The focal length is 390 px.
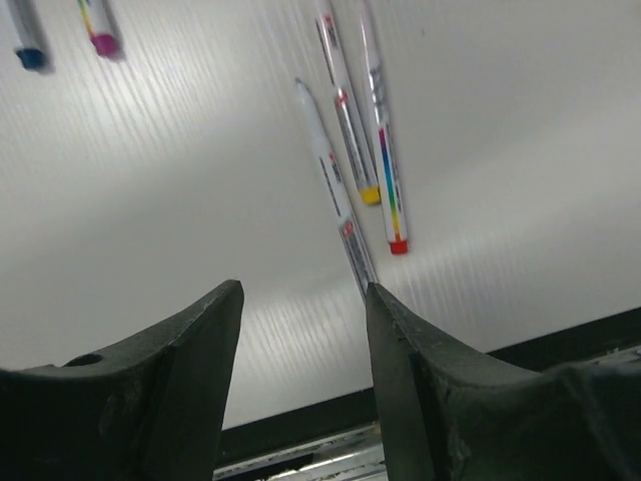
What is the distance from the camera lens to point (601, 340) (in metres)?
0.22

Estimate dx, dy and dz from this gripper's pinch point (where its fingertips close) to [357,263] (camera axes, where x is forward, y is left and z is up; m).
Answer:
(0.056, -0.018, 0.008)

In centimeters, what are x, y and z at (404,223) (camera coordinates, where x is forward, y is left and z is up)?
(20.0, -4.3, 1.0)

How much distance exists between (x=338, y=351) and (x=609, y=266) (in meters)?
0.15

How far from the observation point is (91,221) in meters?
0.21

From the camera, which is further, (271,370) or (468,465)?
(271,370)

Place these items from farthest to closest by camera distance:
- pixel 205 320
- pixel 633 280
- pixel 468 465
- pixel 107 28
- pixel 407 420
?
1. pixel 633 280
2. pixel 107 28
3. pixel 205 320
4. pixel 407 420
5. pixel 468 465

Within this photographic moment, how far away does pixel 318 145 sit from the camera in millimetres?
196

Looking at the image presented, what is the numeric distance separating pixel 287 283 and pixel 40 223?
0.14 metres

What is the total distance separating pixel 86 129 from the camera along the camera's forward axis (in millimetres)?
198

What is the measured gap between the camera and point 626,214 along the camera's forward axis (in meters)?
0.20

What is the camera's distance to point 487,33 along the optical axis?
0.19 metres

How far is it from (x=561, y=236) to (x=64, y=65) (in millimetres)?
270

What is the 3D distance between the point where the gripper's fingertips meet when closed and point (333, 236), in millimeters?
63

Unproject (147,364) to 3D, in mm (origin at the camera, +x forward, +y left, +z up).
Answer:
(74, 32, -23)

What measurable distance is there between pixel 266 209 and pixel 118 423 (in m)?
0.15

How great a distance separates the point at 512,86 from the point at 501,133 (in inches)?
0.91

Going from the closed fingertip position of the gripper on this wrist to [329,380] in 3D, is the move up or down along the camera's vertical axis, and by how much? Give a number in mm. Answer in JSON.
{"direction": "down", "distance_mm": 59}

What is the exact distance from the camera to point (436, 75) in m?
0.19

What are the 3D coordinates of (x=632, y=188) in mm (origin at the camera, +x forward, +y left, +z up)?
(202, -163, 28)

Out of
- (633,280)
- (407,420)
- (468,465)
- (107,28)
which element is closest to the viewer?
(468,465)

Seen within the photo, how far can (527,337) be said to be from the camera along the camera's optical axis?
218mm

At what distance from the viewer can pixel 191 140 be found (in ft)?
0.65

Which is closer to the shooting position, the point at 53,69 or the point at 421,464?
the point at 421,464

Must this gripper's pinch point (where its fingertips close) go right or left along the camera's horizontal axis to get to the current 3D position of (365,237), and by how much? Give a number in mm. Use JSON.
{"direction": "right", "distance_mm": 23}

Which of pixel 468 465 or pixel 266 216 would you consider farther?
pixel 266 216

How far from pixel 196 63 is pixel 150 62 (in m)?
0.02
